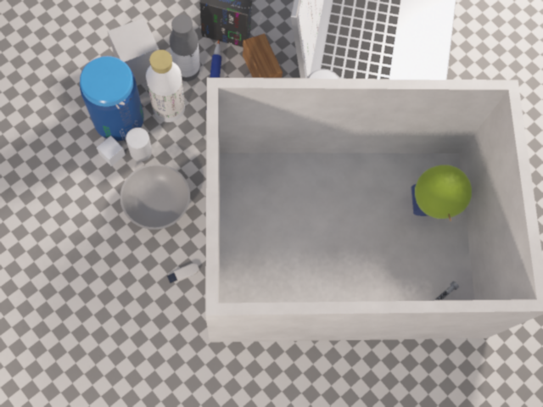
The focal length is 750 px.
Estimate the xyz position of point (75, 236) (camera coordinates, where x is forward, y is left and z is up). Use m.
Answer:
(1.093, 0.286, -0.048)

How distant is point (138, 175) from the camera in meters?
1.108

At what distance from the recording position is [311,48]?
1.160 m

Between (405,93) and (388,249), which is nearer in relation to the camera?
(405,93)

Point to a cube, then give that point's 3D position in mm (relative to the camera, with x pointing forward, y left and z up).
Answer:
(111, 151), at (1108, 237, 77)

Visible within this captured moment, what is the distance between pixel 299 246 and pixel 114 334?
0.966ft

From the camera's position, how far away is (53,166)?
1124mm

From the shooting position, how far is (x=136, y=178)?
1108mm

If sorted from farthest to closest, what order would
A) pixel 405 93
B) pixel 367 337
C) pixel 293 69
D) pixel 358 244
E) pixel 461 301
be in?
pixel 293 69 → pixel 358 244 → pixel 367 337 → pixel 405 93 → pixel 461 301

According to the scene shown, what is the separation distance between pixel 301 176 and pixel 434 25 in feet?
1.134

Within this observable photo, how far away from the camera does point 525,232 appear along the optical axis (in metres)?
0.908

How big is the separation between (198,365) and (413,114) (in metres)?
0.458

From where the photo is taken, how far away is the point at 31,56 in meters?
1.179

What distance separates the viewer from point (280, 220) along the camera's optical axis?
1115 mm

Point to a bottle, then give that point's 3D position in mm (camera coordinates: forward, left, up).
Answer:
(185, 47), at (1088, 125, 226)

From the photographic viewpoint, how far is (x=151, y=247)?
43.07 inches

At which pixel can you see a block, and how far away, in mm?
[134, 47], 1102 mm

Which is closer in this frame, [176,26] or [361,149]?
[176,26]

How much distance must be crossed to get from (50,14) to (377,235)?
0.629 meters

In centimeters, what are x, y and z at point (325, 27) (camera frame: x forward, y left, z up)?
(121.3, -8.7, 28.5)

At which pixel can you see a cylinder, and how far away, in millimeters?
(139, 144), 1087 millimeters
